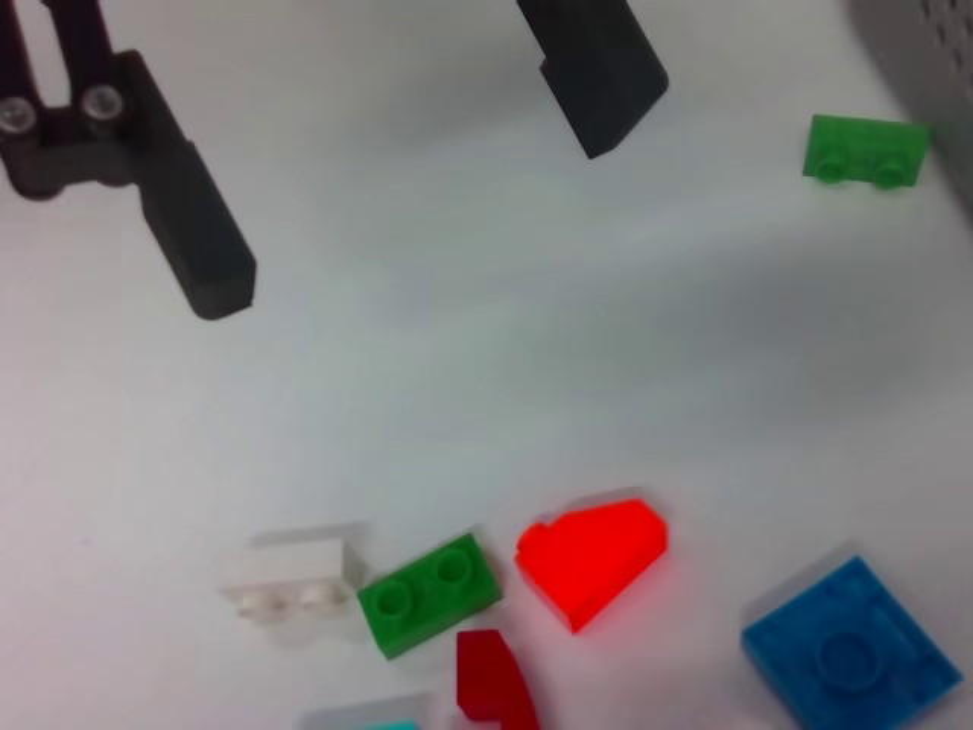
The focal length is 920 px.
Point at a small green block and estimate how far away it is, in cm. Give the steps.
Pixel: (447, 586)
Opposite edges: (370, 627), (487, 565)
Span in the image = √((487 - 370)² + (627 - 565)²) = 132 px
True span ≈ 3.0 cm
Depth = focal length · true span / span in the image = 920 · 3.0 / 132 = 20.9 cm
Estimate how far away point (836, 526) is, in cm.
21.5
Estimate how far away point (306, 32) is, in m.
0.340
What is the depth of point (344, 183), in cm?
29.8
